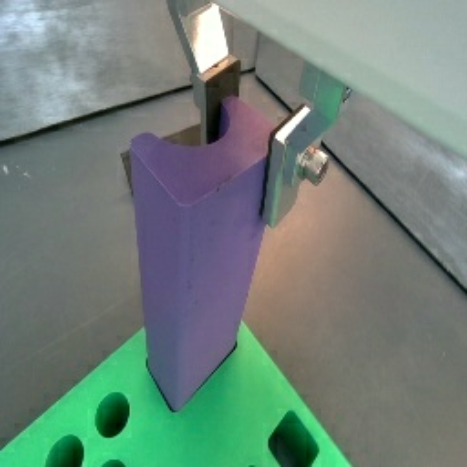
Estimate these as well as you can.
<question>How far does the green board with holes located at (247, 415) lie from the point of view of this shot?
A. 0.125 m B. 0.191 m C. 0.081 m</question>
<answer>B.</answer>
